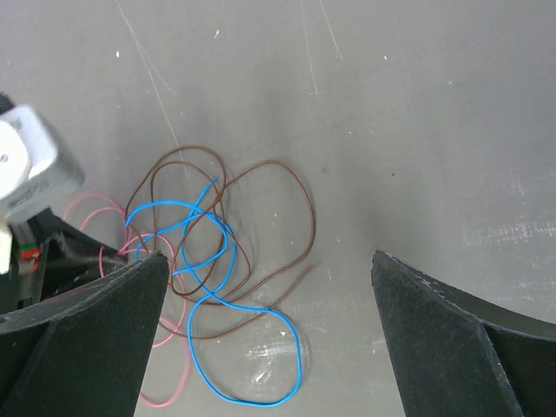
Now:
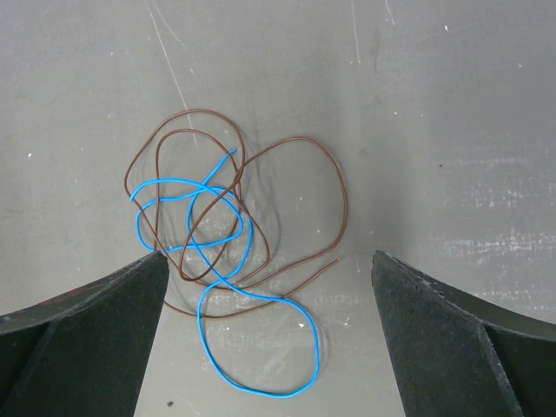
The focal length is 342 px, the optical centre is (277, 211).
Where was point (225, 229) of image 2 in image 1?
[213, 247]
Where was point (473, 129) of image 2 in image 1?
[418, 140]
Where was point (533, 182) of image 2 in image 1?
[475, 182]
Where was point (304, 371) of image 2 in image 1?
[288, 379]
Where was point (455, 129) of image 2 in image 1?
[402, 142]
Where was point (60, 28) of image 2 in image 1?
[79, 90]
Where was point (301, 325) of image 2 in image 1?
[282, 333]
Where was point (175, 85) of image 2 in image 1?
[168, 127]
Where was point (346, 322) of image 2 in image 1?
[322, 327]
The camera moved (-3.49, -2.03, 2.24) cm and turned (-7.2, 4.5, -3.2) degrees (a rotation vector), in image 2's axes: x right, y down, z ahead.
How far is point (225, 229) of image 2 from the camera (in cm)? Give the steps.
In image 1: (213, 247)
Lens distortion: small
With the camera's turn undone = (213, 247) rotated by (7.2, -4.5, 3.2) degrees = (184, 200)
Parallax in x = 184 - 225 = -41 px
Pixels from centre = 184 - 277 = -93 px
Depth = (focal length * move right - pixels from centre * move ahead) / parallax = (342 * (-3.49) - (-93) * 2.24) / (-41) = (-1193.58 - (-208.32)) / (-41) = -985.26 / (-41) = 24.0 cm
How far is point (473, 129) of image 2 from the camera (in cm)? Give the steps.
In image 1: (418, 140)
Lens distortion: small
With the camera's turn undone = (418, 140) rotated by (7.2, -4.5, 3.2) degrees = (396, 104)
Parallax in x = 396 - 473 = -77 px
Pixels from centre = 396 - 277 = 119 px
Depth = (focal length * move right - pixels from centre * move ahead) / parallax = (342 * (-3.49) - 119 * 2.24) / (-77) = (-1193.58 - 266.56) / (-77) = -1460.14 / (-77) = 19.0 cm
